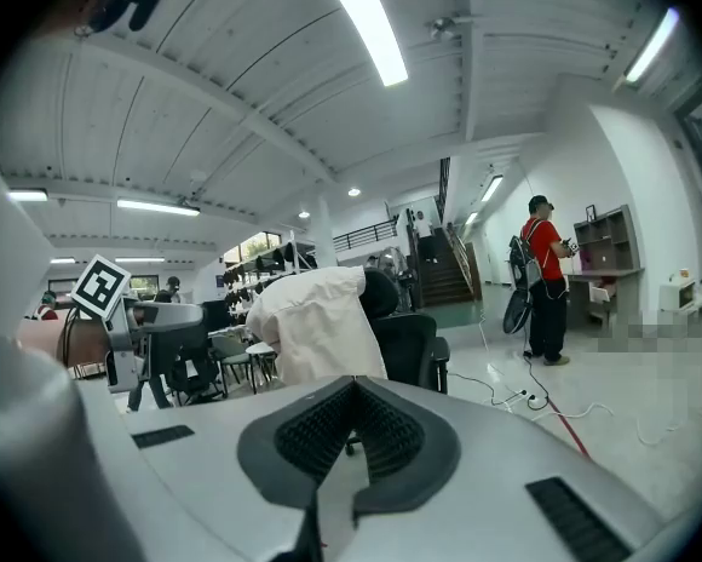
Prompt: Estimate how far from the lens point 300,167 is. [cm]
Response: Roughly 242.2 centimeters.

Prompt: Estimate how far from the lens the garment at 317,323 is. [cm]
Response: Roughly 37.0 centimeters.

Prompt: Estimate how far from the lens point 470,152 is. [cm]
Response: Roughly 199.0 centimeters.

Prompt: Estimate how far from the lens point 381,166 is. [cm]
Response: Roughly 238.7 centimeters.

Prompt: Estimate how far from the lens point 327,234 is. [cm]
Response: Roughly 288.9 centimeters.

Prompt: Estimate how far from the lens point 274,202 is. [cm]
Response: Roughly 324.4 centimeters.

